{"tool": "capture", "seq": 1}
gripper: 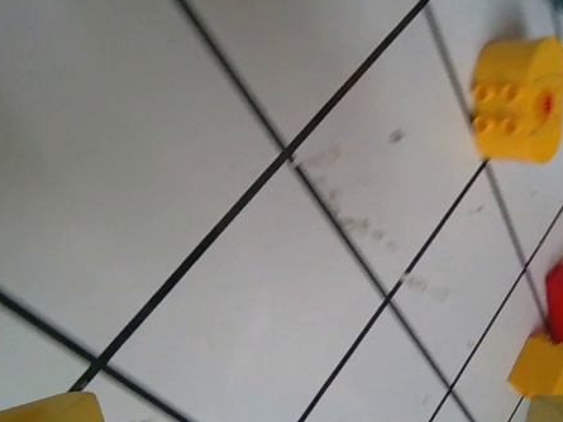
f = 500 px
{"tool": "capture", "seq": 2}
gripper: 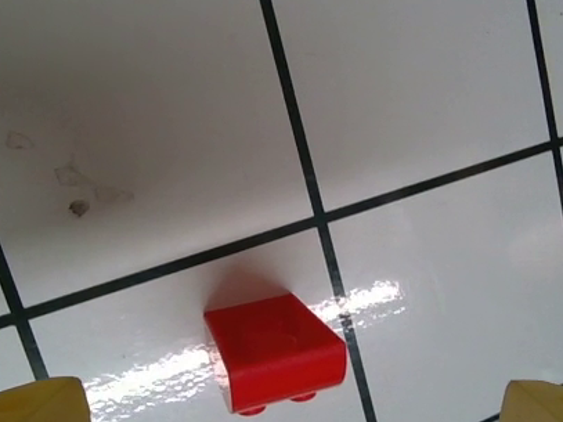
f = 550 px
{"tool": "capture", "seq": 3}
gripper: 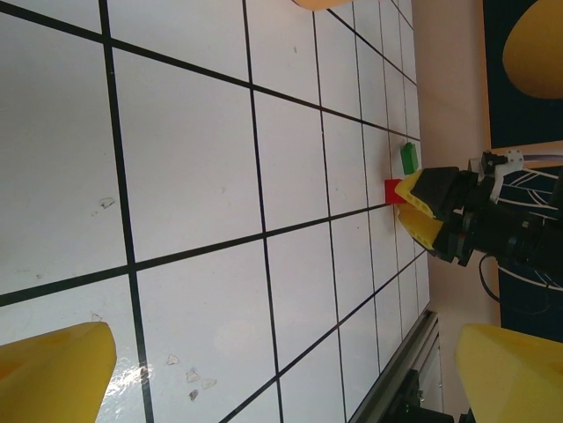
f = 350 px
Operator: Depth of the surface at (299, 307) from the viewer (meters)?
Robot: 0.271
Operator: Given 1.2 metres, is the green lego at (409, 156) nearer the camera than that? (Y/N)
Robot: Y
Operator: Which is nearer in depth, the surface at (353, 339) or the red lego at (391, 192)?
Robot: surface at (353, 339)
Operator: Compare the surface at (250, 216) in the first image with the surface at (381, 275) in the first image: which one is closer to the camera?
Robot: surface at (250, 216) in the first image
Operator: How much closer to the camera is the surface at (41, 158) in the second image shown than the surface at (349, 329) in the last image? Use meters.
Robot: 0.183
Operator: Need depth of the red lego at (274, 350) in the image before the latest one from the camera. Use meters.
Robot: 0.150
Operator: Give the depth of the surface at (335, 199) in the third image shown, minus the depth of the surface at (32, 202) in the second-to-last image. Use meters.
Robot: 0.169
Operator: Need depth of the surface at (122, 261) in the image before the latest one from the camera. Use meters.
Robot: 0.171
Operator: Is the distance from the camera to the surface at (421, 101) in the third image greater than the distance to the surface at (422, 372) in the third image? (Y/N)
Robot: Y
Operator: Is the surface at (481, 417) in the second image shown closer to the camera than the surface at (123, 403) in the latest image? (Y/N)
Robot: N
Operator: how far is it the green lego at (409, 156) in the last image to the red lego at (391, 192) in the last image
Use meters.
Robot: 0.102
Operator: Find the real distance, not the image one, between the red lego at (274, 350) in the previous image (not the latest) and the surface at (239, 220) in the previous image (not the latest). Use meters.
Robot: 0.048
